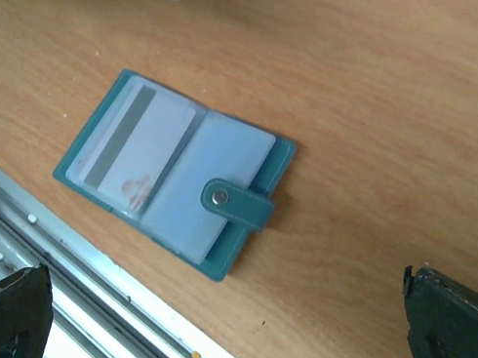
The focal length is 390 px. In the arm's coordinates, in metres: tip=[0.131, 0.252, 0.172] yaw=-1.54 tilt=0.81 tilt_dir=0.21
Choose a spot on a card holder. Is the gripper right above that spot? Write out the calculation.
Card holder: at (184, 171)
Where the gripper would land: (272, 288)
Error right in the picture ~ -0.057 m
Error up in the picture ~ 0.077 m
Picture right, in the arm's axes = (cos(yaw), sin(yaw)) = (cos(-1.54), sin(-1.54)) = (0.031, -1.000)
Picture up, in the arm's axes = (-sin(yaw), cos(yaw)) = (1.000, 0.031)
Move = error right * picture right + error up * picture up = -0.057 * (0.031, -1.000) + 0.077 * (1.000, 0.031) = (0.075, 0.059) m
New position = tip + move = (0.131, 0.252) + (0.075, 0.059) = (0.206, 0.311) m
Distance to move = sqrt(0.075**2 + 0.059**2) = 0.095 m
Lined up (within 0.02 m)? 0.095 >= 0.02, so no
